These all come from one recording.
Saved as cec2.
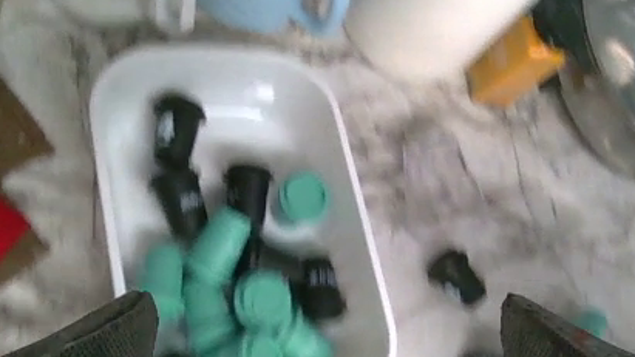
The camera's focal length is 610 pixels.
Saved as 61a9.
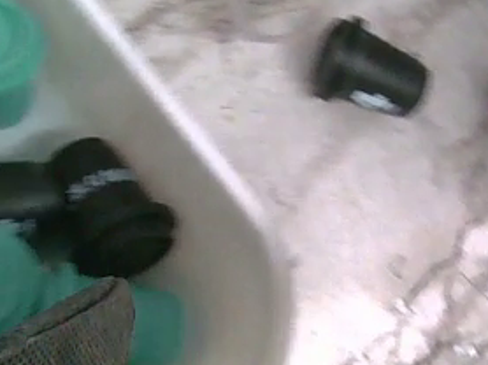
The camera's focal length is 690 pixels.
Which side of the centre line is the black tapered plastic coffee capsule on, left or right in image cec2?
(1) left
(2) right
1

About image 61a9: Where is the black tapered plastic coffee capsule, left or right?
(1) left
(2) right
2

